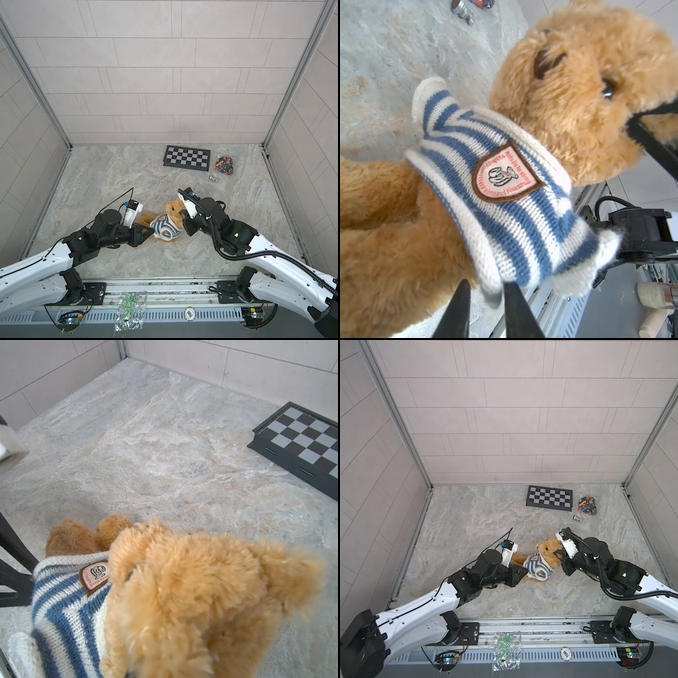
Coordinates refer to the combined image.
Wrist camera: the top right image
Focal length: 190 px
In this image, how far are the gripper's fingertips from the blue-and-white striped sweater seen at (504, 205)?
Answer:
approx. 41 mm
